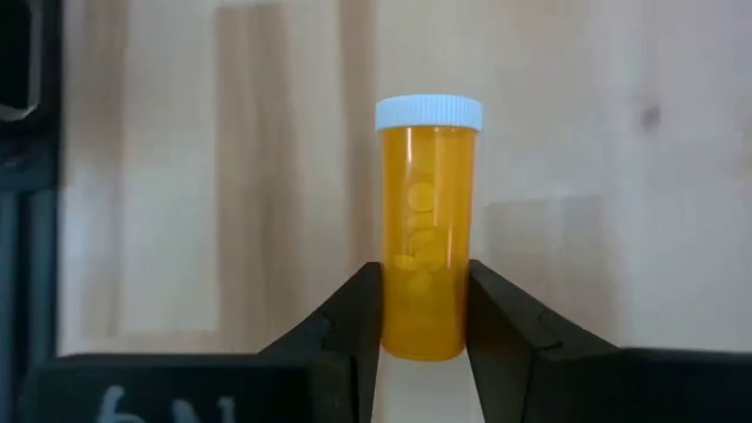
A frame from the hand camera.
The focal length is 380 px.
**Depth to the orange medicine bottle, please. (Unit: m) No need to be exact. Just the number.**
0.09

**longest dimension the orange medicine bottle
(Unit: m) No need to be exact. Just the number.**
0.06

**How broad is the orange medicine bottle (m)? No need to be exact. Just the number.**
0.02

